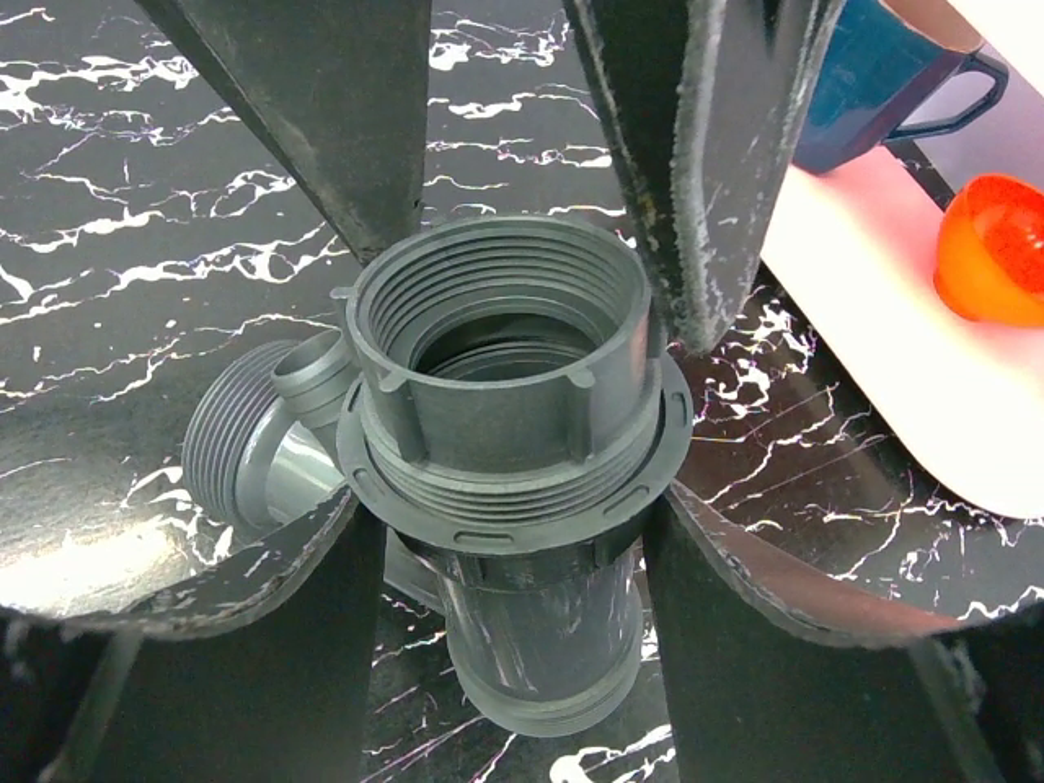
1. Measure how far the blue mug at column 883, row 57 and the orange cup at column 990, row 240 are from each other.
approx. 14.8 cm
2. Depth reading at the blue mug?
approx. 36.7 cm
